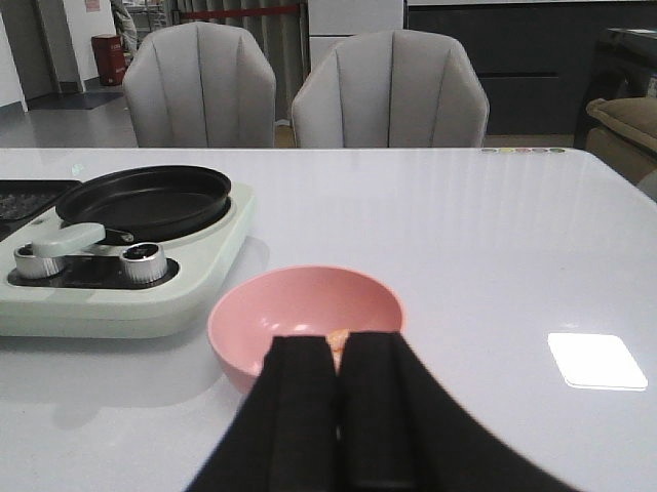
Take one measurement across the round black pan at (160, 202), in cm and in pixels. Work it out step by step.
Physical span: about 15.3 cm
Edges: (58, 214), (227, 196)
Span in the image = sqrt((227 - 58)^2 + (214 - 196)^2) = 170 px
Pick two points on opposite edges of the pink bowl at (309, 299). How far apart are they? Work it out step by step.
Physical span: about 12.9 cm
Edges: (215, 349), (378, 282)
Span in the image = sqrt((378 - 215)^2 + (349 - 282)^2) = 176 px
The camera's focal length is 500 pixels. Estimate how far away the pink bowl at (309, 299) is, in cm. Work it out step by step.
Distance from the camera = focal length * physical span / span in the image = 500 * 12.9 / 176 = 36.6 cm
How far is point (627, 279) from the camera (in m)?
0.48
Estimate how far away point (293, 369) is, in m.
0.10
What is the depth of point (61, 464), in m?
0.31
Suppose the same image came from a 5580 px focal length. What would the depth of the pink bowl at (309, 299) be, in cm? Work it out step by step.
Distance from the camera = focal length * physical span / span in the image = 5580 * 12.9 / 176 = 409.0 cm
